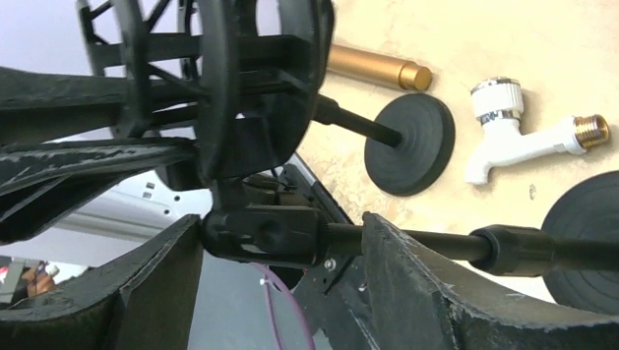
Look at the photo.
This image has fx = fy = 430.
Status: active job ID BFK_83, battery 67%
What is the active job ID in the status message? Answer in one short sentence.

The active job ID is BFK_83.

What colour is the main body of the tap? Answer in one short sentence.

The main body of the tap is white.

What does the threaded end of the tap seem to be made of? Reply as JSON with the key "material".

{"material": "metal"}

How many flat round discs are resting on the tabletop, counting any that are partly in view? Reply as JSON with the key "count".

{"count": 2}

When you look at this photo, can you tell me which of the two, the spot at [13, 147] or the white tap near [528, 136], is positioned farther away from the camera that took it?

the white tap near [528, 136]

